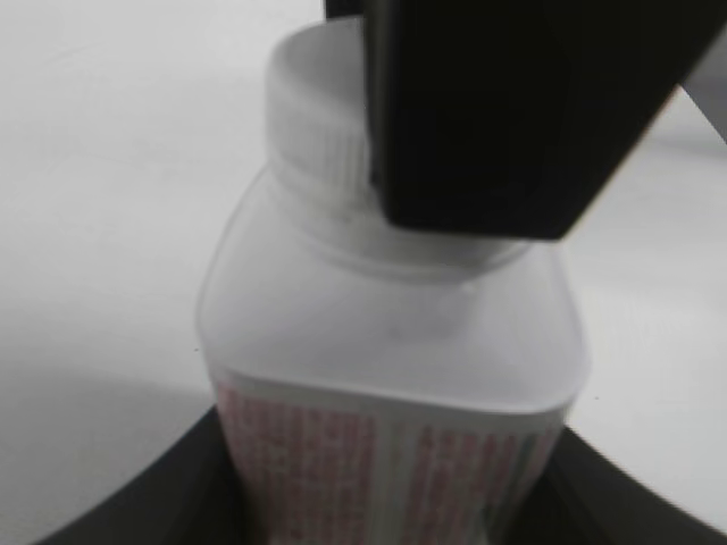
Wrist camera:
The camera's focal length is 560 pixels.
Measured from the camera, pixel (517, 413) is 9.9 cm away.
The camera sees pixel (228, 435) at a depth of 9.2 cm.
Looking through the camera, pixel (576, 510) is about 7.2 cm away.
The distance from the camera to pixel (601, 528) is 6.7 cm.
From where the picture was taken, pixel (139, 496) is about 7.6 cm away.
